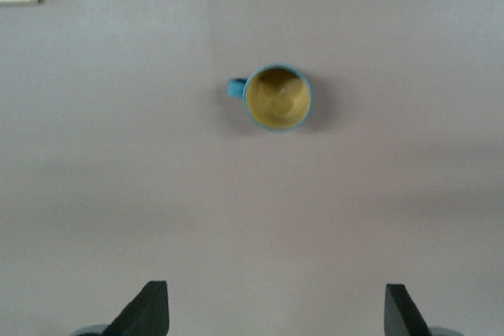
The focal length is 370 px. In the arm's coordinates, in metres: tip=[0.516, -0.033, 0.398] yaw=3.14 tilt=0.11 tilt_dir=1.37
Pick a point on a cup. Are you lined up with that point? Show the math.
Cup: at (275, 94)
Going straight down, the gripper lands at: (300, 136)
Error right in the picture: about -0.034 m
Error up in the picture: about 0.064 m
Picture right, in the arm's axes = (cos(yaw), sin(yaw)) = (cos(3.14), sin(3.14)) = (-1.000, 0.002)
Picture up, in the arm's axes = (-sin(yaw), cos(yaw)) = (-0.002, -1.000)
Move = error right * picture right + error up * picture up = -0.034 * (-1.000, 0.002) + 0.064 * (-0.002, -1.000) = (0.034, -0.064) m
Goal = tip + move = (0.516, -0.033) + (0.034, -0.064) = (0.550, -0.097) m
Distance to move = sqrt(0.034^2 + (-0.064)^2) = 0.072 m
Lined up (within 0.02 m)? 0.072 >= 0.02, so no
